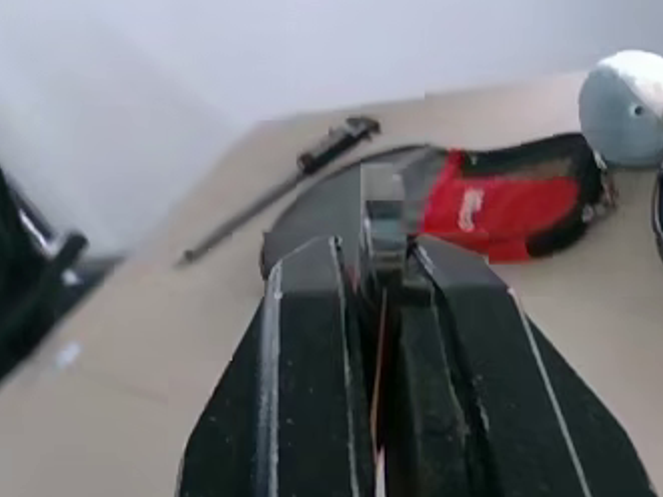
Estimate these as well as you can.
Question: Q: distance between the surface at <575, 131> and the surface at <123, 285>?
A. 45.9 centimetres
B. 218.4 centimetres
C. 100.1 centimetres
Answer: A. 45.9 centimetres

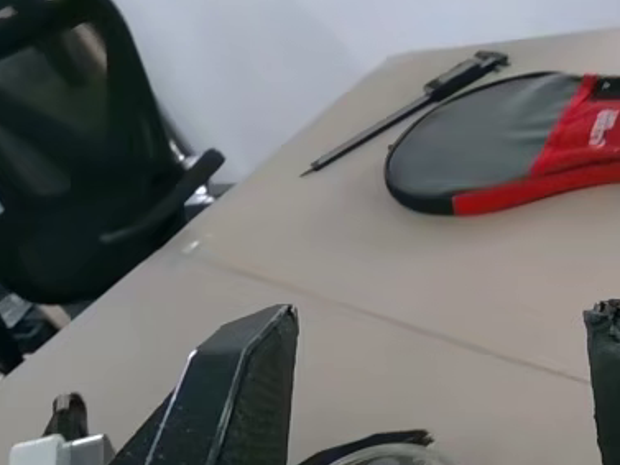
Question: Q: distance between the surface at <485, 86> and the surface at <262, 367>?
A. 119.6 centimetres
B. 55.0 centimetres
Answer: B. 55.0 centimetres

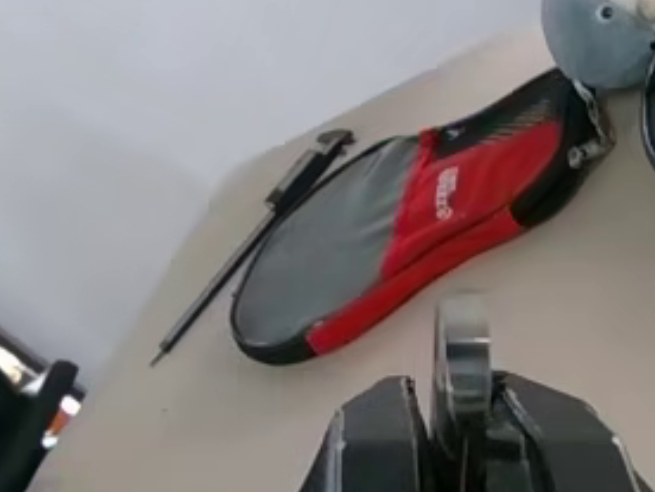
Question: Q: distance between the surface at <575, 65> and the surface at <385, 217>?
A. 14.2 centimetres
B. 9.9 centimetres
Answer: A. 14.2 centimetres

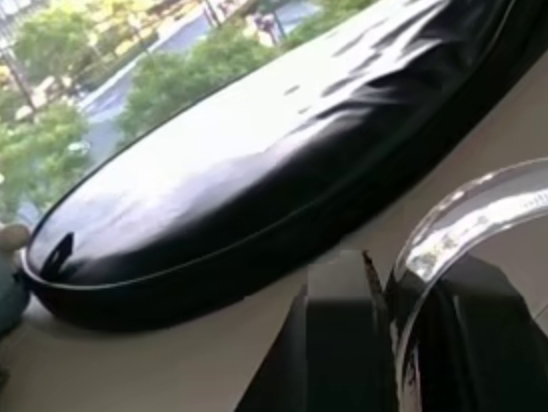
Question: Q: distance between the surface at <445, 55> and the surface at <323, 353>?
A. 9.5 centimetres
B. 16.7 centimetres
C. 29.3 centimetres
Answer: C. 29.3 centimetres

